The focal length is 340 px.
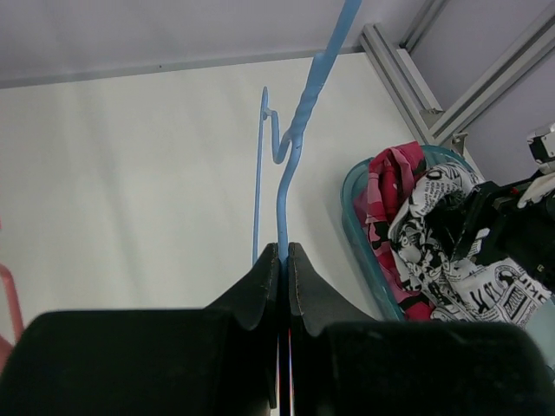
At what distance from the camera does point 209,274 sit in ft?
1.583

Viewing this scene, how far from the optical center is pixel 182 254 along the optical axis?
0.486 meters

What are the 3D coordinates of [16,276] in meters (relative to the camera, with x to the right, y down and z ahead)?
(-0.342, 0.087, 0.431)

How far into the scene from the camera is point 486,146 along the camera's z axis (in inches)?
27.02

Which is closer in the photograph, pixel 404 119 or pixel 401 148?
pixel 401 148

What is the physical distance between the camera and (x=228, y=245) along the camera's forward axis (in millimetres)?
505

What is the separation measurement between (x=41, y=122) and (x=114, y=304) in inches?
12.35

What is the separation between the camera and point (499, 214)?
0.312 meters

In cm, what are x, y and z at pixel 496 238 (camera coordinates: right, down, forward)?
(21.0, 3.0, 32.8)

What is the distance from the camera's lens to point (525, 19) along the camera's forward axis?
1.861 feet

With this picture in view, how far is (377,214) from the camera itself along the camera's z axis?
0.425m

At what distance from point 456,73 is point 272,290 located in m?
0.789

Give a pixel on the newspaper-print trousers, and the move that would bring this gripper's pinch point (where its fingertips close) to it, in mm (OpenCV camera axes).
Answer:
(468,282), offset (214, 66, 238)

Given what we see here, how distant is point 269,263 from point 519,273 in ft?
1.303

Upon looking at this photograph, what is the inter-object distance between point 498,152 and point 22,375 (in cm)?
79.2

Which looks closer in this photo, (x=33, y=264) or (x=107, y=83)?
(x=33, y=264)

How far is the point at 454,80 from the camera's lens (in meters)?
0.722

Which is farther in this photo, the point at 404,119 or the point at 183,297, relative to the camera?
the point at 404,119
